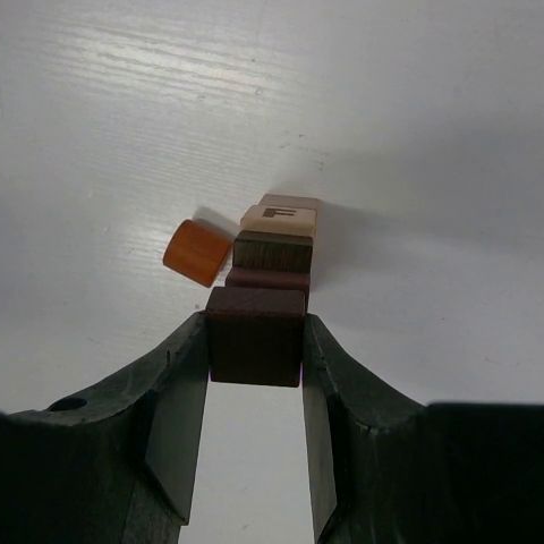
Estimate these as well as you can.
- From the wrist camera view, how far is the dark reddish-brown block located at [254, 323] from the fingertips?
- 0.4 inches
